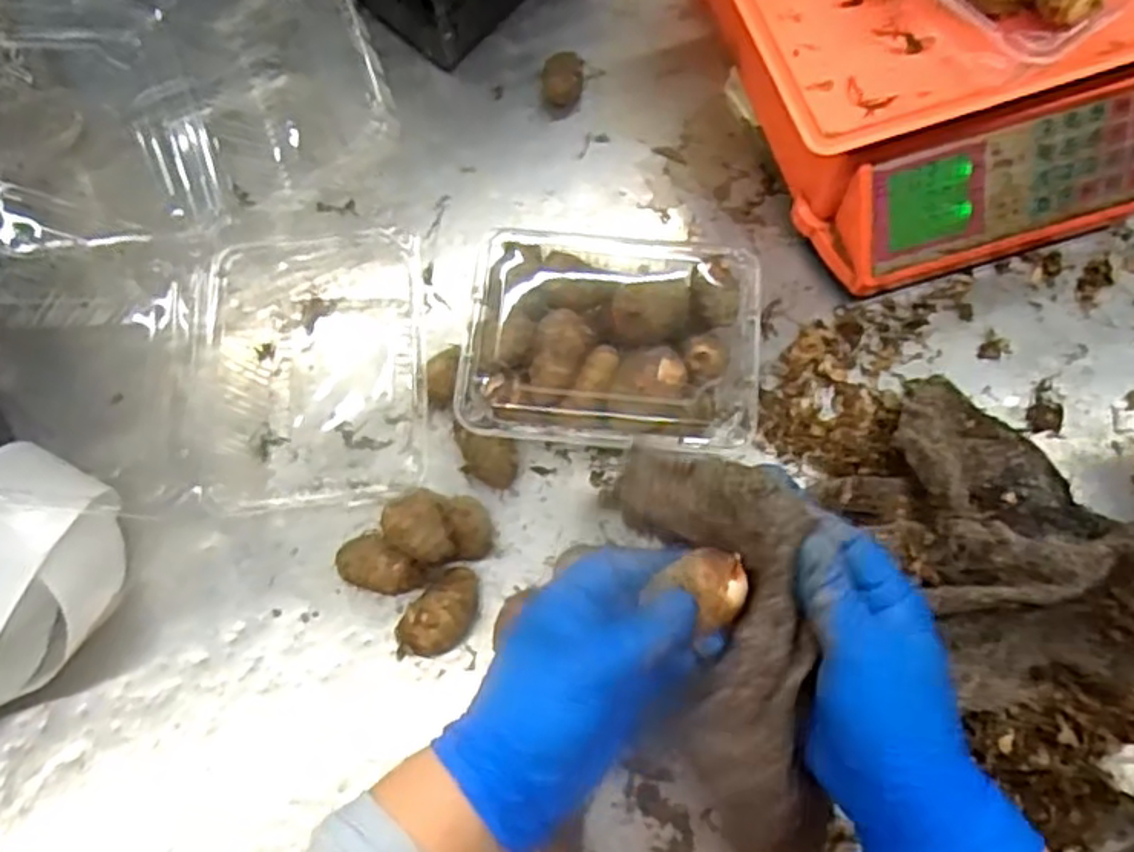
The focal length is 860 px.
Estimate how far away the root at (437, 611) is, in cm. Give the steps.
Opposite edges: (475, 572), (402, 654)
True span ≈ 6.4 cm
Span in the image = √((475 - 402)² + (654 - 572)²) = 110 px
Depth = focal length · true span / span in the image = 860 · 6.4 / 110 = 50.0 cm
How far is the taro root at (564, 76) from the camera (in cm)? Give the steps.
Opposite edges: (562, 51), (562, 109)
True span ≈ 4.2 cm
Span in the image = 109 - 51 = 58 px
Depth = focal length · true span / span in the image = 860 · 4.2 / 58 = 62.3 cm
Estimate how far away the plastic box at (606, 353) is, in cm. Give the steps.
Opposite edges: (466, 340), (761, 340)
True span ≈ 18.2 cm
Span in the image = 761 - 466 = 295 px
Depth = focal length · true span / span in the image = 860 · 18.2 / 295 = 53.1 cm
